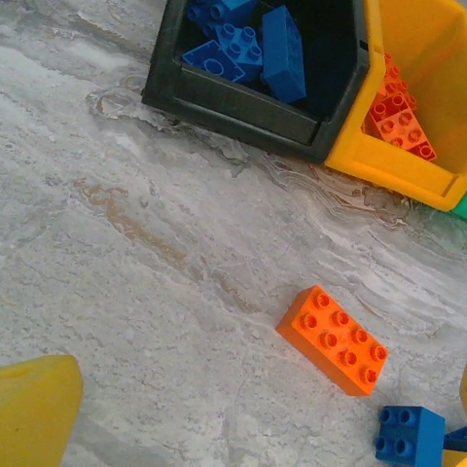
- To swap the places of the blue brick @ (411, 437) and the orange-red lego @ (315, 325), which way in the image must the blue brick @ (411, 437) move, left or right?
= left
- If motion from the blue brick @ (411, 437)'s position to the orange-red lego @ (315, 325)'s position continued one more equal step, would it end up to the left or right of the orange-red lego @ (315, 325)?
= left
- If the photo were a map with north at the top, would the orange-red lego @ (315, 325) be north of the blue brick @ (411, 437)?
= yes
